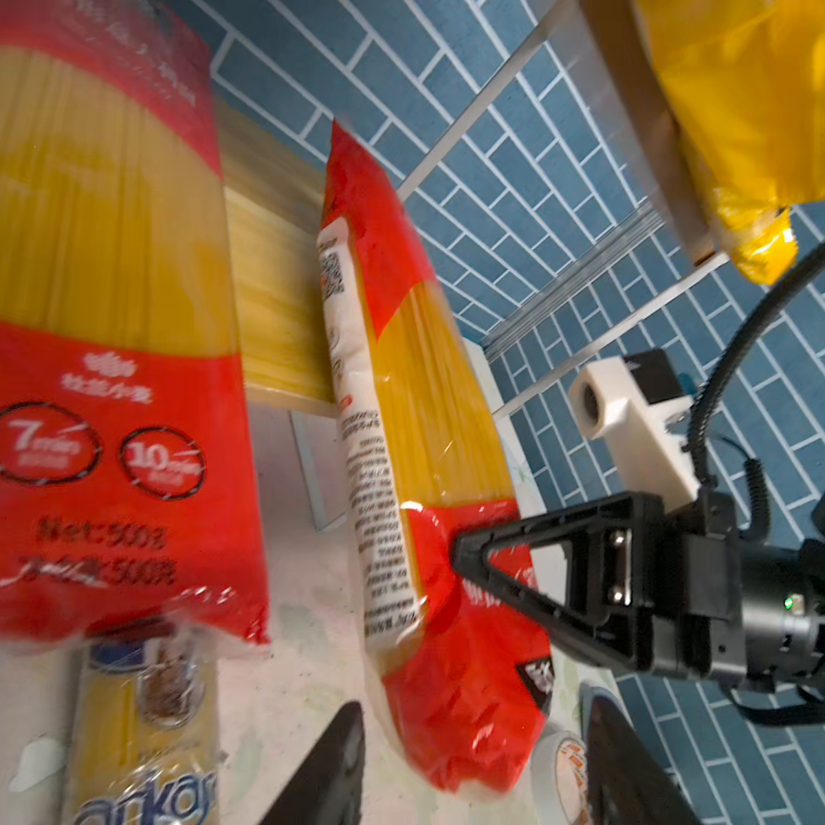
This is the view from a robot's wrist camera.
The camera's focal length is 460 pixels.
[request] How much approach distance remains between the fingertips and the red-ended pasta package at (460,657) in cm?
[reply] Around 4.6cm
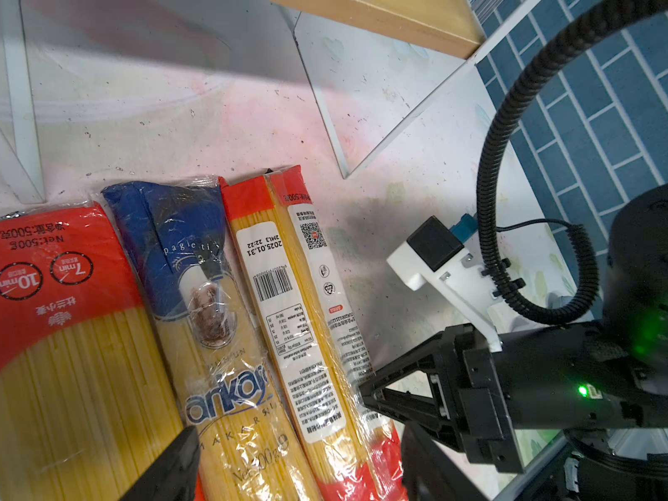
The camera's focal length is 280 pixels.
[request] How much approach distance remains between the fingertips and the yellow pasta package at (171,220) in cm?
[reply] Around 12.8cm
